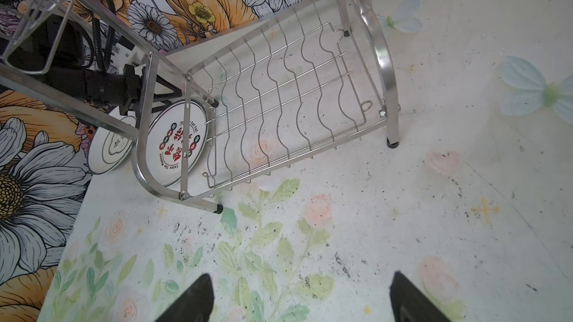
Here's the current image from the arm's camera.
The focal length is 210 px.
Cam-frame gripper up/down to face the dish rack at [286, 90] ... Up.
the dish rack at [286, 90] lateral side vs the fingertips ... Left.
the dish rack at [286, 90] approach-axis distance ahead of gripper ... 355 mm.
